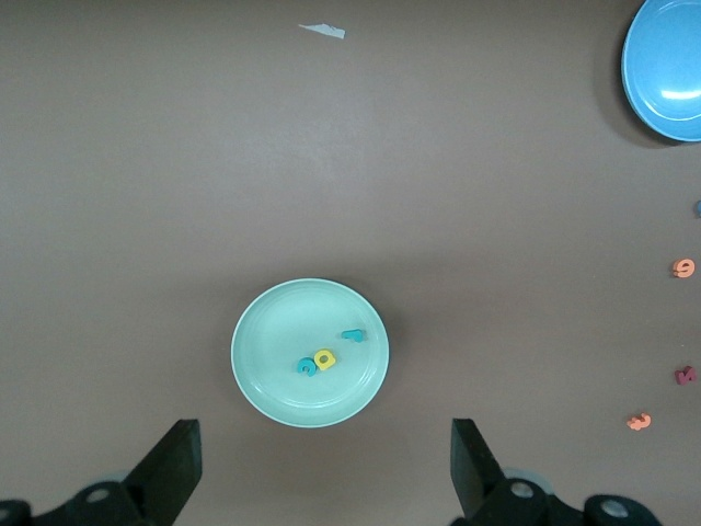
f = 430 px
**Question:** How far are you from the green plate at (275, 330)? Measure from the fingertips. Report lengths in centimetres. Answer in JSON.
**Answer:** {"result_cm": 40}

